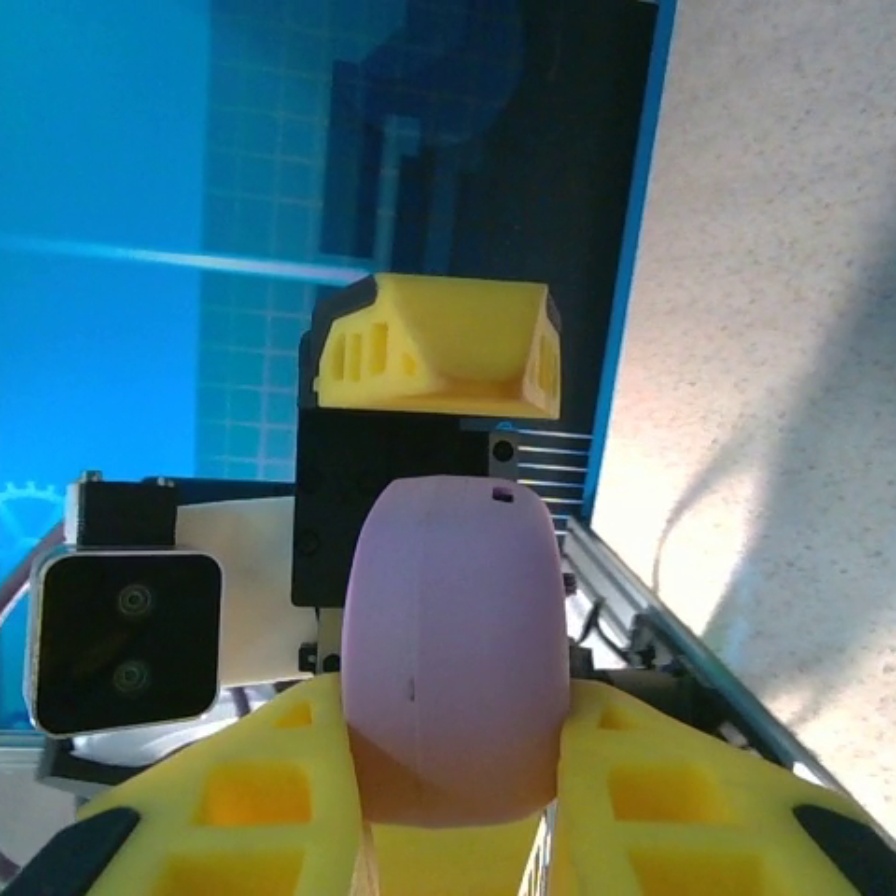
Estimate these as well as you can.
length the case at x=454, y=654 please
Looks like 4.1 centimetres.

